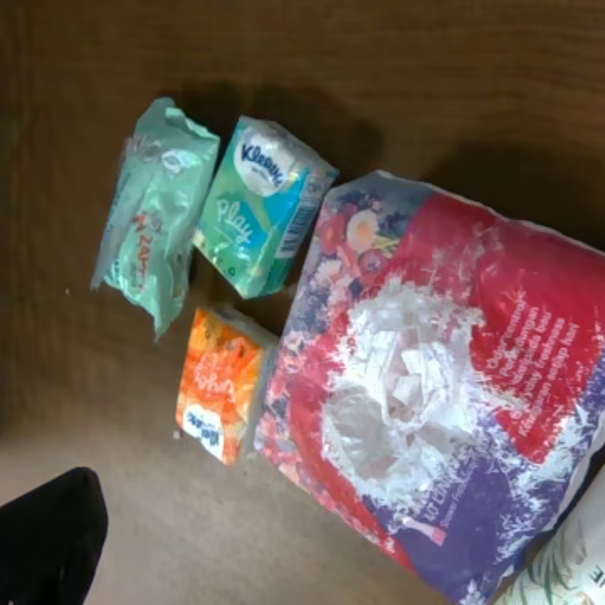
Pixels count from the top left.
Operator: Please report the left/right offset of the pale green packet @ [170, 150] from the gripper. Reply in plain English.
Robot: Roughly 0.105 m to the left for the pale green packet @ [170, 150].
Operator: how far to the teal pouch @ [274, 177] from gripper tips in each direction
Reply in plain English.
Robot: 0.048 m to the left, 0.017 m up and 0.185 m forward to get there.
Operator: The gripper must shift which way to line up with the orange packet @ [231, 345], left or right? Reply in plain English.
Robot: Left, as far as I can tell.
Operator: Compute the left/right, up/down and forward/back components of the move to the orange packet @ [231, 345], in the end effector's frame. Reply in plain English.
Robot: The TCP reaches the orange packet @ [231, 345] after a tool-frame translation of 0.075 m to the left, 0.067 m down and 0.175 m forward.
